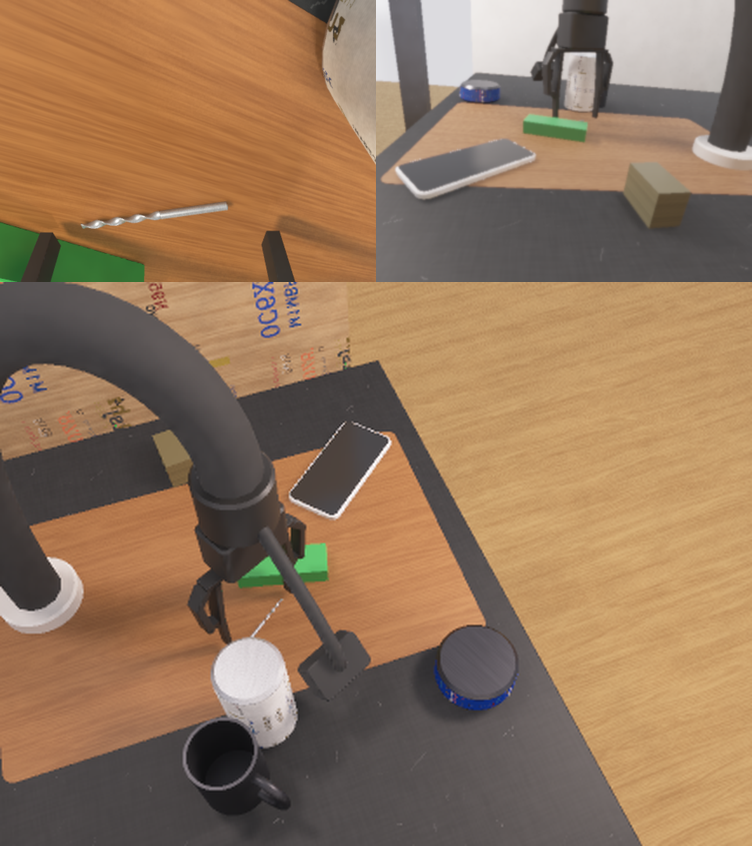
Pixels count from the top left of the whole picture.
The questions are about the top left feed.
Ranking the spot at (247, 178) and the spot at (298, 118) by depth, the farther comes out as the spot at (247, 178).
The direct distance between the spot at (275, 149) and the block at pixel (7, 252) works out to 113 mm.
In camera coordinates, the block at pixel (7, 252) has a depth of 120 mm.
